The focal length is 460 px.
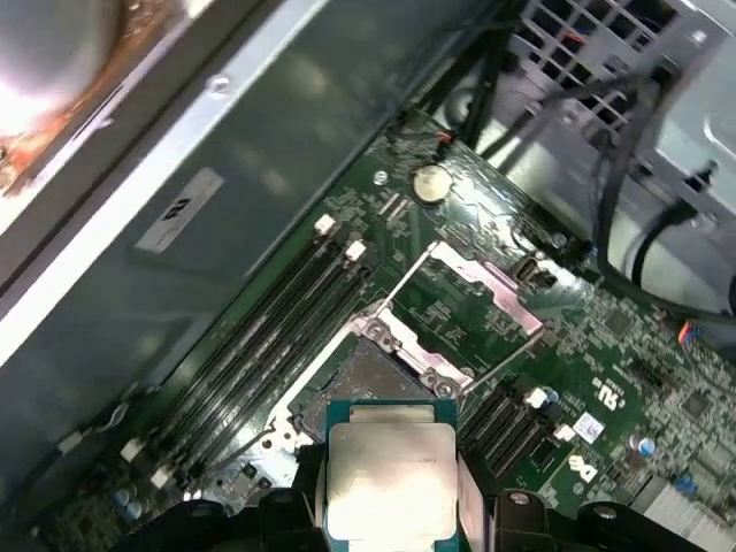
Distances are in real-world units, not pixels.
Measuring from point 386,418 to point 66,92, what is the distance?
25.6 centimetres

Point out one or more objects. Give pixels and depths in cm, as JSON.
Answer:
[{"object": "cpu cover", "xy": [506, 293], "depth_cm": 24.1}]

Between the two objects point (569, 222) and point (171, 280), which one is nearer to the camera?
point (171, 280)

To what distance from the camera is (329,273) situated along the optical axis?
0.241 meters

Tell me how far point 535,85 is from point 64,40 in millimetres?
262

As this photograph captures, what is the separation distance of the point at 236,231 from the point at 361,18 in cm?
9.1

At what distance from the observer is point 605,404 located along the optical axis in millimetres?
238

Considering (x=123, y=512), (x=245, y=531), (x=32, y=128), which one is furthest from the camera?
(x=32, y=128)

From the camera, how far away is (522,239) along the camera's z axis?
0.800 ft

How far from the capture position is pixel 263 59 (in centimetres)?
9.6

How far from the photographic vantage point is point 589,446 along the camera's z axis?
0.237m

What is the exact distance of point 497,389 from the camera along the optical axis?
0.778ft

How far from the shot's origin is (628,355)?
23.9cm

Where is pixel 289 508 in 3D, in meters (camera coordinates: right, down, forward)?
(-0.018, 0.052, 0.104)

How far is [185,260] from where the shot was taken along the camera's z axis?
6.42 inches

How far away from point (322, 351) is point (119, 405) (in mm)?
101

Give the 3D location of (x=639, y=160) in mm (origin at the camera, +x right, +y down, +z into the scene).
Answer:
(106, -46, 174)

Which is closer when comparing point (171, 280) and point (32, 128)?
point (171, 280)
